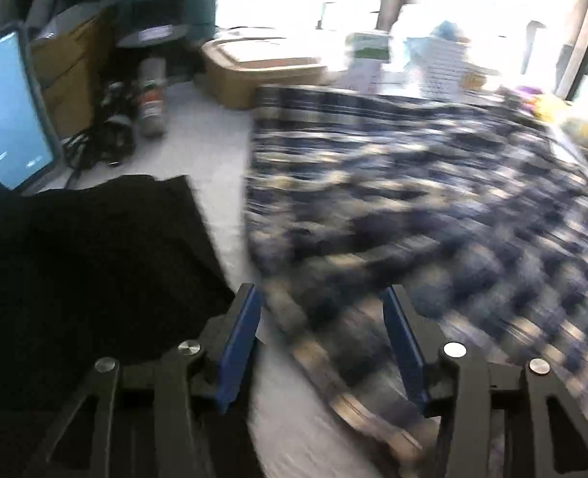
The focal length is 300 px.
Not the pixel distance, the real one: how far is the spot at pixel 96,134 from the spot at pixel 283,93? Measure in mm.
Looks like 214 mm.
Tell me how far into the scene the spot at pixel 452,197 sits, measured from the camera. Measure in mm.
Roughly 243 mm from the viewpoint.
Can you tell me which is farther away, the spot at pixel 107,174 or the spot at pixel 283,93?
the spot at pixel 283,93
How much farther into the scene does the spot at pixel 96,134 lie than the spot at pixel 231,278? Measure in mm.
Depth difference is 46 mm.
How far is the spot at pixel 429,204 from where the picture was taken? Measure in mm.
Depth: 231 mm.
